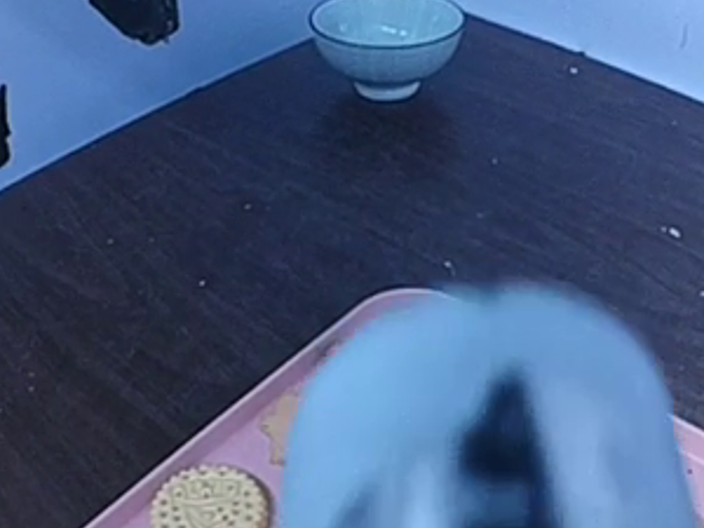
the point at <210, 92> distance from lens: 60 cm
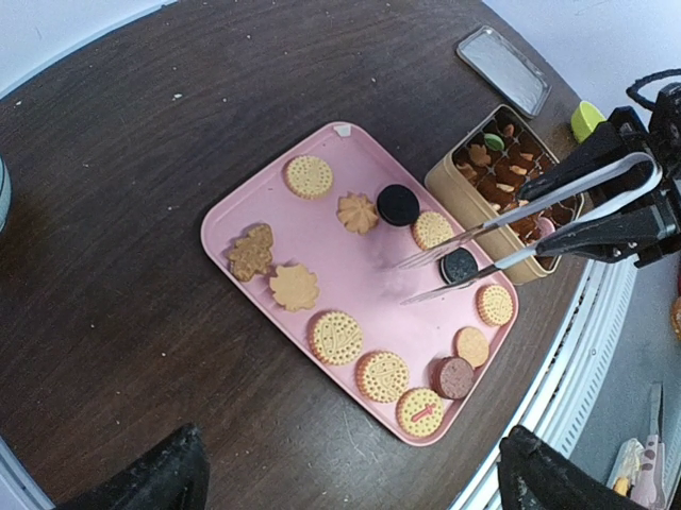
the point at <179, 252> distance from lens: 30 cm
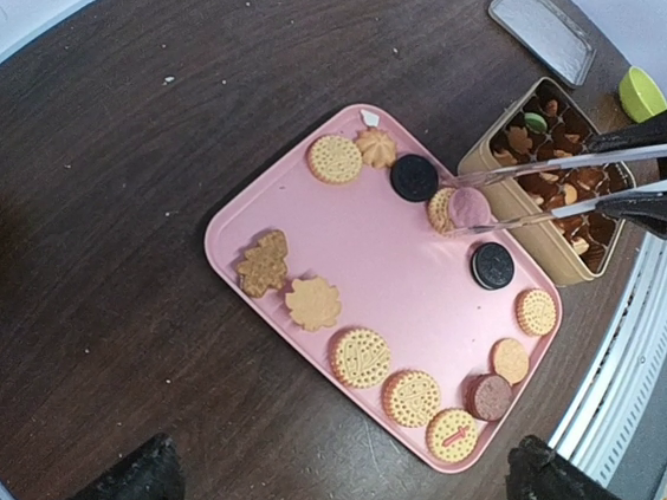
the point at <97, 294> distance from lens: 28 cm
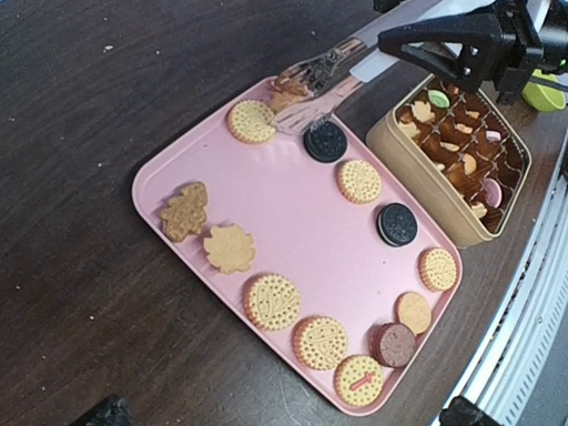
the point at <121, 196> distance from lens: 31 cm
